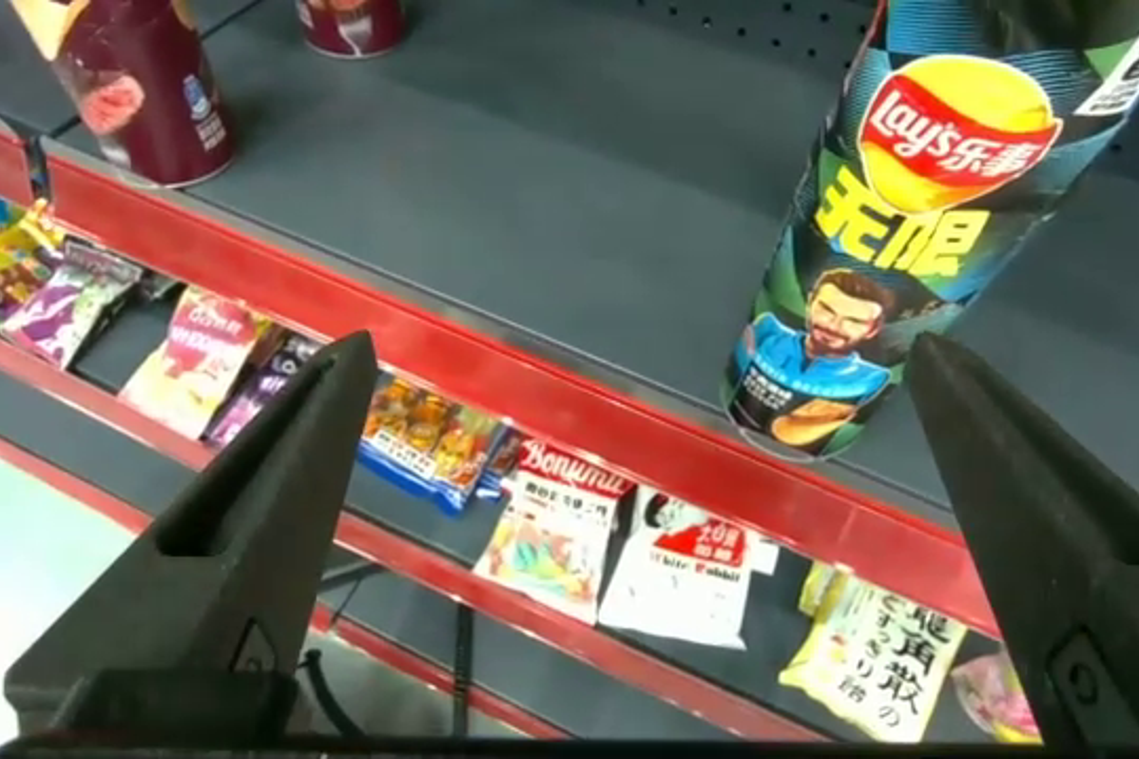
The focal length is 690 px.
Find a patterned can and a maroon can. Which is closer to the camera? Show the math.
Patterned can: pixel (996, 87), depth ≈ 15.2 cm
Maroon can: pixel (119, 45), depth ≈ 29.2 cm
Depths: 15.2 < 29.2
Closer to the camera: patterned can
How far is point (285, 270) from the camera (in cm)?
34.5
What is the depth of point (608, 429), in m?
0.31
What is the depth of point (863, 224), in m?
0.19
